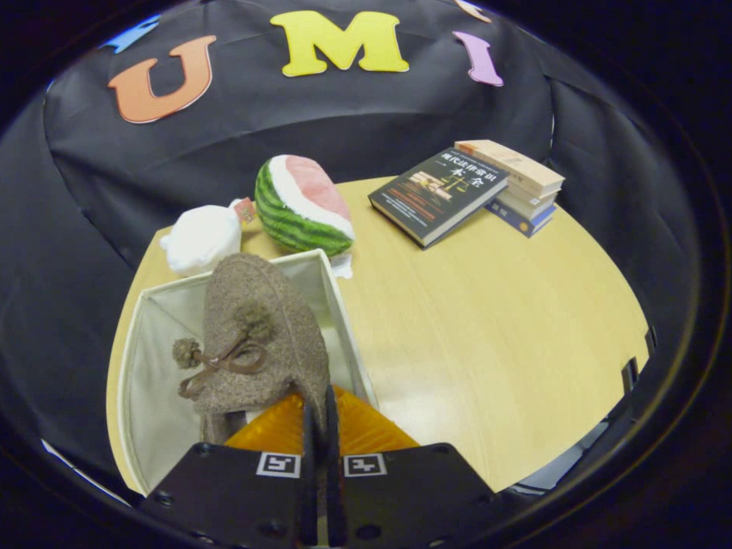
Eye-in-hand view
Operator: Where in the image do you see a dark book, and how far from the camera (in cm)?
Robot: (439, 194), 44 cm
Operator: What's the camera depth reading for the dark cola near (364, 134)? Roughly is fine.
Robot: I'd need a view that shows the dark cola, and this one doesn't.
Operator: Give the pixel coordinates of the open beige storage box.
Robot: (153, 360)
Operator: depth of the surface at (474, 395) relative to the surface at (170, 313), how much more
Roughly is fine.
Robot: 5 cm
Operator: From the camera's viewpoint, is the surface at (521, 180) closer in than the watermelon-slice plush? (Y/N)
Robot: N
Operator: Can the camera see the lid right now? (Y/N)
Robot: N
